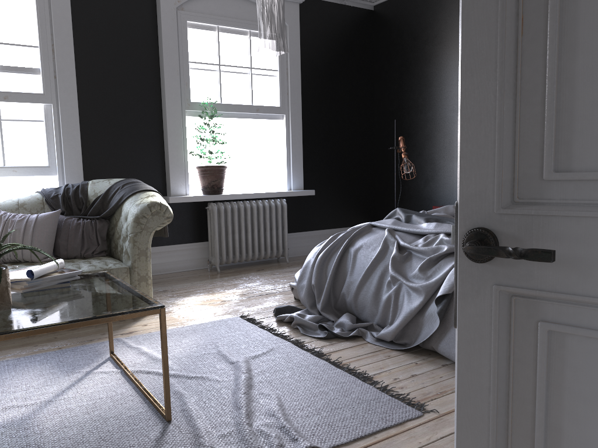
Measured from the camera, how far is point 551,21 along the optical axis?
1007 millimetres

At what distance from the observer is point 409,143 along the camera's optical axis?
7.17m

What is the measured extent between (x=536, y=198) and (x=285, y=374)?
2.17 m

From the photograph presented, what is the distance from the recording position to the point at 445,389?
2.72 meters

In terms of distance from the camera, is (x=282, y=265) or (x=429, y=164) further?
(x=429, y=164)

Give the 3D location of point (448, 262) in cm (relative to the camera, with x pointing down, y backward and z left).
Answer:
(18, -327, -94)

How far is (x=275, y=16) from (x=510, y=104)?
2233 mm

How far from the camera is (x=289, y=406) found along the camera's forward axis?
2556 mm

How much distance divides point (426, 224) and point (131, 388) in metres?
2.44

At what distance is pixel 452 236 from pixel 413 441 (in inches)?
53.5

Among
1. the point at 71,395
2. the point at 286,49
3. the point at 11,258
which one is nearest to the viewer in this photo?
the point at 71,395

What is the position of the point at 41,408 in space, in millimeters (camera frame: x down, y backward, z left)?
(877, -2612, 1301)

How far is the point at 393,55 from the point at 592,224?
6805 mm

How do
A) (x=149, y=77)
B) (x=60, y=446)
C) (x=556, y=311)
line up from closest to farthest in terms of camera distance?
(x=556, y=311), (x=60, y=446), (x=149, y=77)

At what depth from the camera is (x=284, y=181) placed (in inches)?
272

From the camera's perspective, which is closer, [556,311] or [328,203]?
[556,311]

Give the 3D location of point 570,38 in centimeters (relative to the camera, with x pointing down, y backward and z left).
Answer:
(-38, -100, -52)

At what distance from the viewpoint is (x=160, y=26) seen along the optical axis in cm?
576

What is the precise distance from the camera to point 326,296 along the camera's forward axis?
394 centimetres

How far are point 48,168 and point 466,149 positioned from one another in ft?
16.8

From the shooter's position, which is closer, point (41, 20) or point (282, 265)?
point (41, 20)

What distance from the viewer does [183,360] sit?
3236 millimetres

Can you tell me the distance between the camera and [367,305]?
12.2 feet
